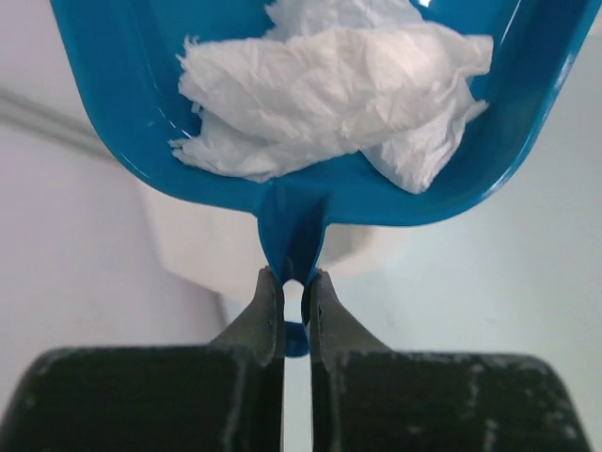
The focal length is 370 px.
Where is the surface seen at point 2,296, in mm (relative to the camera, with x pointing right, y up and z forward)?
(-308, -68, 372)

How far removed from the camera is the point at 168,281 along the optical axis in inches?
23.30

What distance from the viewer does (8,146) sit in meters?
0.441

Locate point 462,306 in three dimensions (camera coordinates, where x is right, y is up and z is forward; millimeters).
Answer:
(196, -96, 454)

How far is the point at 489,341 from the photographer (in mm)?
437

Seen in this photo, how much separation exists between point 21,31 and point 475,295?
0.695 meters

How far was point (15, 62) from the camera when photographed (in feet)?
1.587

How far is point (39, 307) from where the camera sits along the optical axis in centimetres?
39.8

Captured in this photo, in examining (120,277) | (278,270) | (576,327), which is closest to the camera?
(278,270)

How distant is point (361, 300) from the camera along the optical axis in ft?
1.650

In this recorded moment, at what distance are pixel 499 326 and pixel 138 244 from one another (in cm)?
51.1

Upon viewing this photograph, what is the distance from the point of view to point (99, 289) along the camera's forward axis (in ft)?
1.539

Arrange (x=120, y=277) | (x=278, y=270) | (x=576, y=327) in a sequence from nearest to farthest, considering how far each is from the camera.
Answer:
(x=278, y=270) → (x=576, y=327) → (x=120, y=277)

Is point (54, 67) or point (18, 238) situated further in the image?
point (54, 67)

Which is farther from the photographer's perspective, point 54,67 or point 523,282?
point 54,67

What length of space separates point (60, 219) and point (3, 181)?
0.232 feet

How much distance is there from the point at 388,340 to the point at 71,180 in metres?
0.477

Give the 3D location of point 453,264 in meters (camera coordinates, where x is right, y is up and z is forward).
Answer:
(0.190, -0.044, 0.465)

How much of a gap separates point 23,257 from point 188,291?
25.2cm

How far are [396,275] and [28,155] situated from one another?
1.623ft

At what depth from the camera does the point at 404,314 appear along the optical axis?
0.479m

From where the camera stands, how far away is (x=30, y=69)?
0.500 m
